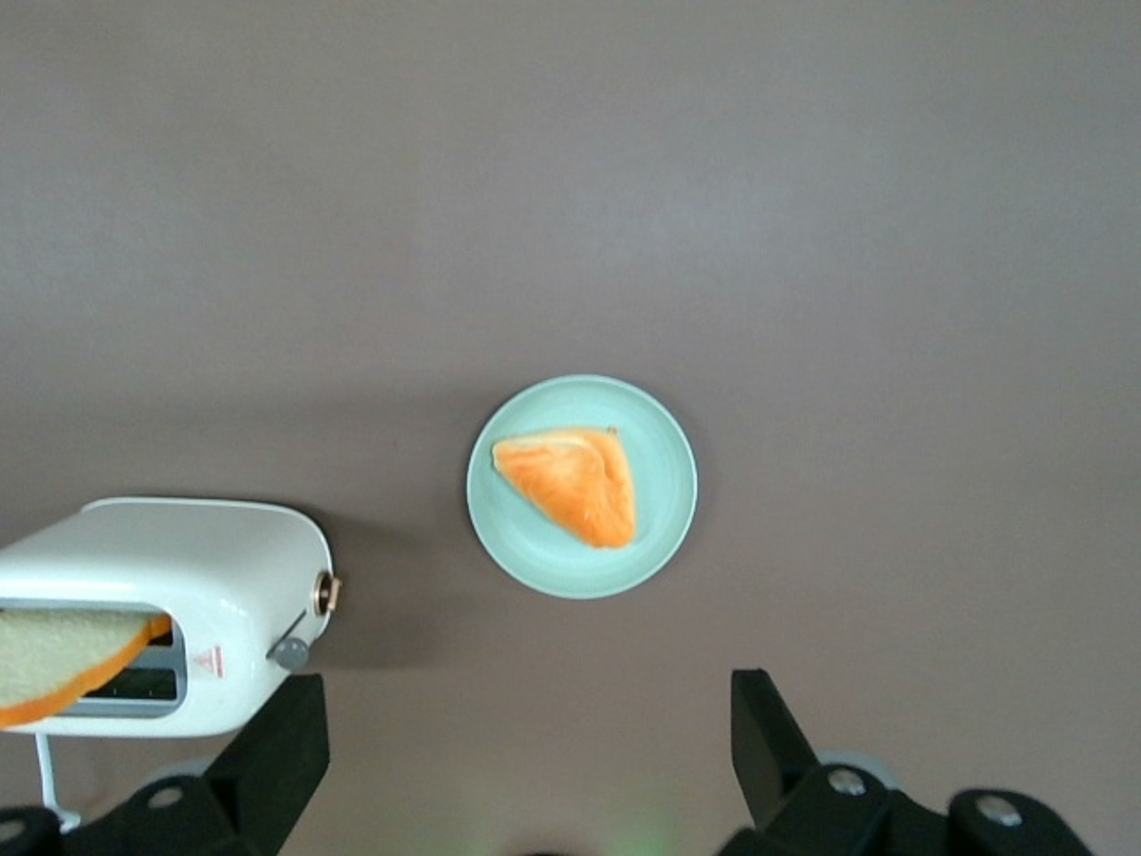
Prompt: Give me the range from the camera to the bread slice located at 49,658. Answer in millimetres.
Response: 434 mm or so.

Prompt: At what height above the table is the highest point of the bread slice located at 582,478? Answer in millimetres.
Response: It reaches 47 mm.

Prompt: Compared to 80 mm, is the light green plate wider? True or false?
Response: True

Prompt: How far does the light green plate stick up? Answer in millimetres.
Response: Its top is 19 mm up.

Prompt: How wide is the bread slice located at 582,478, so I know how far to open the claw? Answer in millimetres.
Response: It measures about 104 mm.

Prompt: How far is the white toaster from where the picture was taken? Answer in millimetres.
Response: It's roughly 483 mm from the lens.

